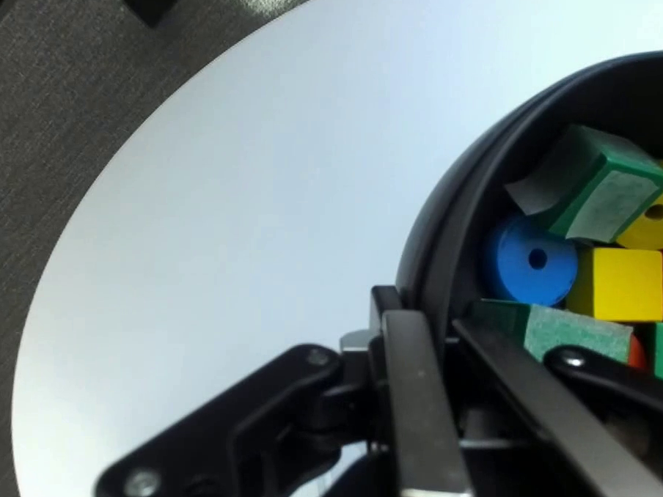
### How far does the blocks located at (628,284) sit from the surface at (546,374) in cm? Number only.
9.8

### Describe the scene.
A black gripper reaches over the rim of a round black container holding colorful blocks, including green, blue and yellow ones. The container sits on a white surface with a curved edge. A dark gray textured area is visible beyond that edge.

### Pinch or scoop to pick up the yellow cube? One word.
Pinch

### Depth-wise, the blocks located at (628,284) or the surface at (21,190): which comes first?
blocks located at (628,284)

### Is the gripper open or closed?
Mostly closed, with a small gap

